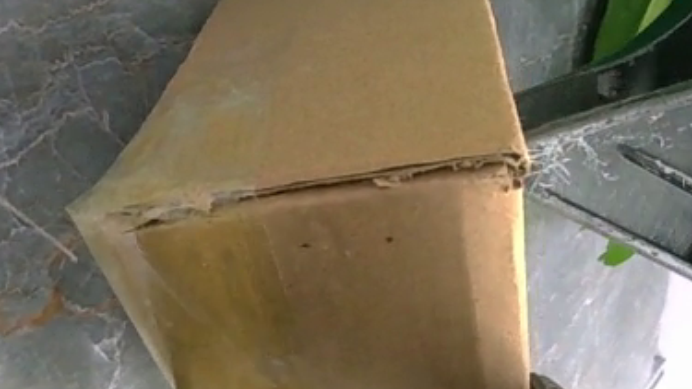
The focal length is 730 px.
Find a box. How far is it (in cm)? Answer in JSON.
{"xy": [305, 229], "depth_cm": 9.8}
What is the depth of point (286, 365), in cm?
11.4
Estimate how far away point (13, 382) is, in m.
0.16
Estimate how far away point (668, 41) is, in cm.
24.5
